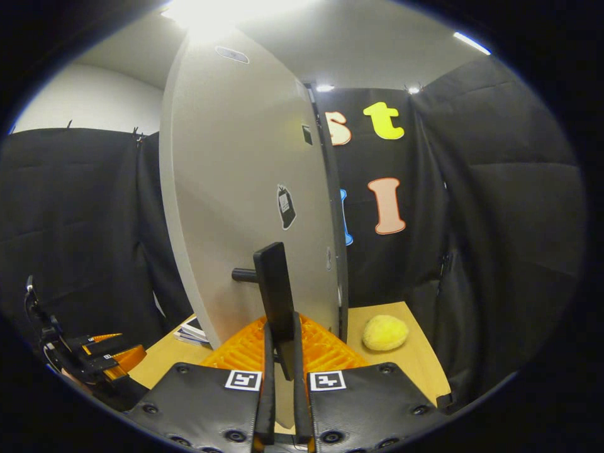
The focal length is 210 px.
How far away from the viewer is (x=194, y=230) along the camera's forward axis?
0.10 m

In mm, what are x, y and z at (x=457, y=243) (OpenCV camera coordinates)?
(703, 81, 706)

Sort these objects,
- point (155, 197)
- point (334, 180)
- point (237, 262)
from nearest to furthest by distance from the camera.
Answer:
point (237, 262)
point (334, 180)
point (155, 197)

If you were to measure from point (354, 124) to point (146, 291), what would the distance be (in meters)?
1.79

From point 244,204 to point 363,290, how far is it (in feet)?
3.06

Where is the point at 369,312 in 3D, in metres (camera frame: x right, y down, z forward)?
(0.306, 0.425, 0.779)

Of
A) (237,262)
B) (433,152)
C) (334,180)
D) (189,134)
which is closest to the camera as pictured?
(189,134)

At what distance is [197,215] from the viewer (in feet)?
0.35

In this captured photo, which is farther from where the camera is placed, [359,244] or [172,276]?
[172,276]

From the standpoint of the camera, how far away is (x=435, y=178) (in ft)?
2.48

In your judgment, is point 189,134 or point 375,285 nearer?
point 189,134

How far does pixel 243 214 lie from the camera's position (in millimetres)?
147

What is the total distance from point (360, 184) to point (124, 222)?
153.5 cm

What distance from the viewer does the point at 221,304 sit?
0.367ft

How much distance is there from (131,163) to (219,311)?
168.6cm

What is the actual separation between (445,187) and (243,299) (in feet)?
3.09

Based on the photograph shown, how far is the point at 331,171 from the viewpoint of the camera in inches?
13.90

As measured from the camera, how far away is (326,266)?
0.33m

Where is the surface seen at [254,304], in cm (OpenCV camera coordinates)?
(-3.6, 6.8, 14.0)

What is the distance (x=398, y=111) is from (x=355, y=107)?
0.756 ft

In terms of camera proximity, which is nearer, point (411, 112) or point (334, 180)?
point (334, 180)

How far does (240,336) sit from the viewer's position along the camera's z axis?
0.10 m

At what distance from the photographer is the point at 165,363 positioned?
538 mm
